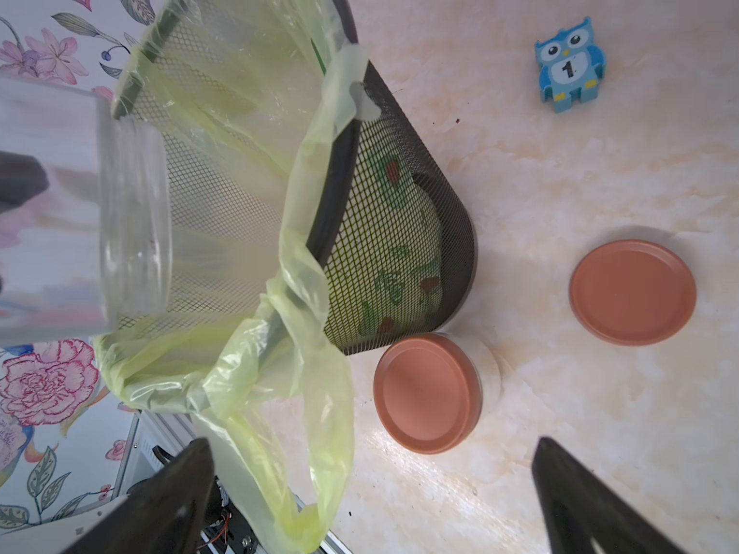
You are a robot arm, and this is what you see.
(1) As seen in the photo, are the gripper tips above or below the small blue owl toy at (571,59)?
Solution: below
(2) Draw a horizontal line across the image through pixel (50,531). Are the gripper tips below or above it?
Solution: above
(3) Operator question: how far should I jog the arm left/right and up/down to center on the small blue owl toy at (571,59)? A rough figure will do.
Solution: 185 mm right, 124 mm up
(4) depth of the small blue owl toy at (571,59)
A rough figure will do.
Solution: 305 mm
